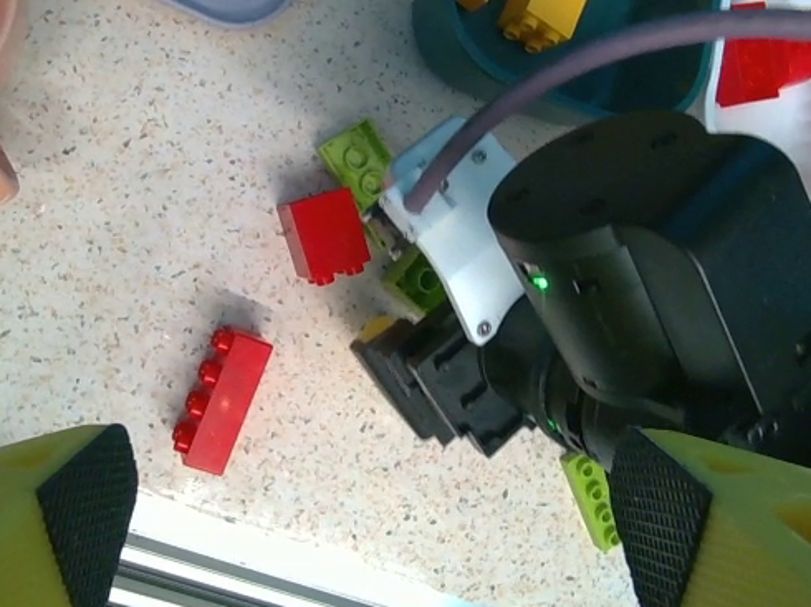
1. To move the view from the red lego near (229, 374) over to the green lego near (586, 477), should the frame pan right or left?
right
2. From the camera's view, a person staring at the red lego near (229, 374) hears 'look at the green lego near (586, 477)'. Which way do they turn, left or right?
right
